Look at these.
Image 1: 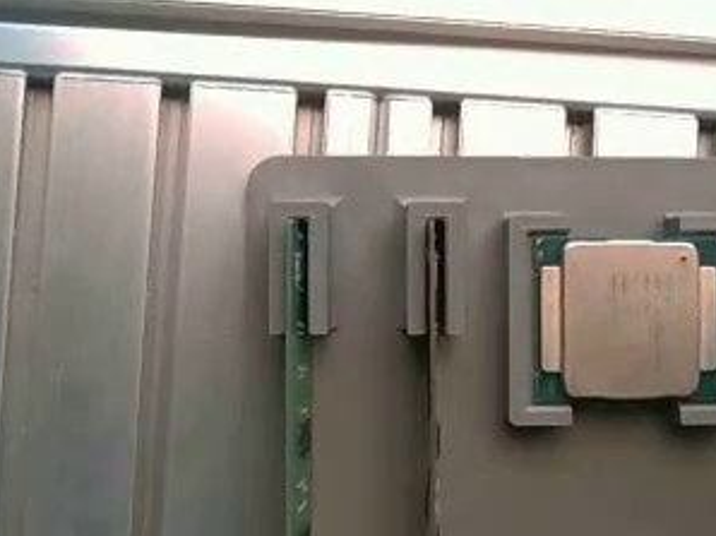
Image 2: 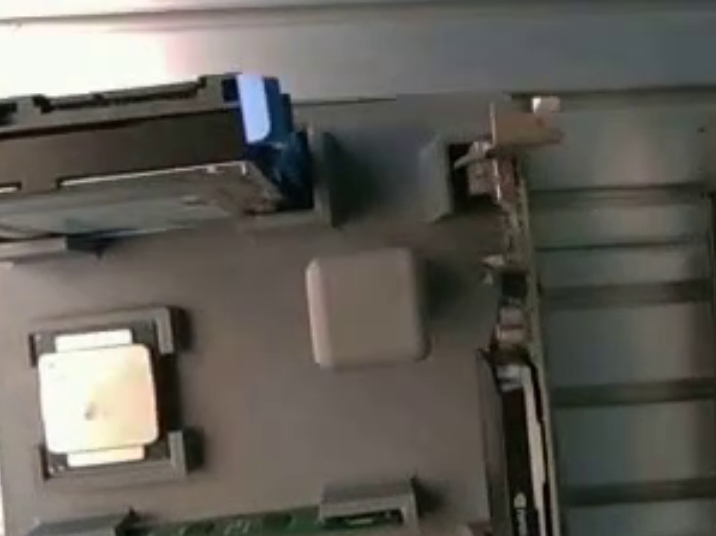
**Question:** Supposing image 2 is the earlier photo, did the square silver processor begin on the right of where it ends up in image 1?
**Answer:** no

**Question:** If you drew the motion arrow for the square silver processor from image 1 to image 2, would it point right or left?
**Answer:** left

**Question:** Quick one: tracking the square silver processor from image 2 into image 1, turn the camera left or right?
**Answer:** right

